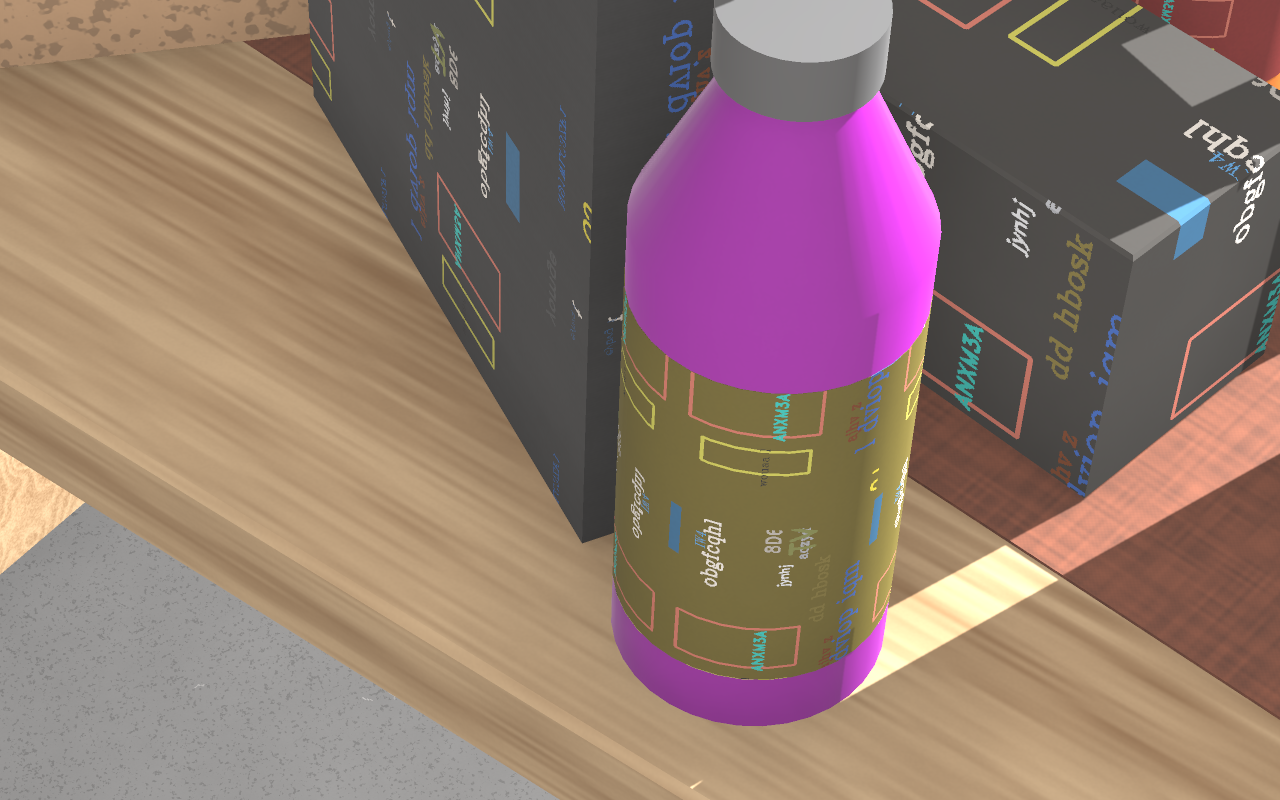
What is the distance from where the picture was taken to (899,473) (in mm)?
583

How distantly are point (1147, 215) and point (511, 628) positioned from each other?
153 millimetres

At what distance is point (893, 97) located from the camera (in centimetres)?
63.8

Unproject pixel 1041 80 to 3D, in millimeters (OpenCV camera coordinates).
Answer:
(84, -67, 643)

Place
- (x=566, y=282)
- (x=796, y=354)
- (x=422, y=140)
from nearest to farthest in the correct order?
(x=796, y=354) < (x=566, y=282) < (x=422, y=140)

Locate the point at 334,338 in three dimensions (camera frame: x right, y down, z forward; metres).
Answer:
(-0.068, -0.014, 0.686)

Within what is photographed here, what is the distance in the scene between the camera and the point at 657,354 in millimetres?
554

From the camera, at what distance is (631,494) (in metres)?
0.589

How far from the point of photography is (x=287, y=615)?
660mm

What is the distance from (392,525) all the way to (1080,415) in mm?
146

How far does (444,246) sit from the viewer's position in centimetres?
67.4

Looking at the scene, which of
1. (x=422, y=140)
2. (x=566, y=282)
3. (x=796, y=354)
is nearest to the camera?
(x=796, y=354)

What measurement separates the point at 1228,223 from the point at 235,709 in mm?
1004

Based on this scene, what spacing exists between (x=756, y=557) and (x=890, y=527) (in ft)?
0.102

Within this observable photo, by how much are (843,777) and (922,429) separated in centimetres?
9.6

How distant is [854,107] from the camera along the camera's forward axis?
20.41 inches

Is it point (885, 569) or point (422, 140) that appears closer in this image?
point (885, 569)

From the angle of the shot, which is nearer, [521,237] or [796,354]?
[796,354]

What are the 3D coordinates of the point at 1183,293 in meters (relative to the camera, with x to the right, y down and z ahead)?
(0.112, -0.022, 0.636)

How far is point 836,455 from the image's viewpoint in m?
0.561

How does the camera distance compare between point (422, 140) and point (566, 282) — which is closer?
point (566, 282)

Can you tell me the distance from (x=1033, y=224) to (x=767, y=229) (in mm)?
112

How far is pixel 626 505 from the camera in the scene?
0.594 metres
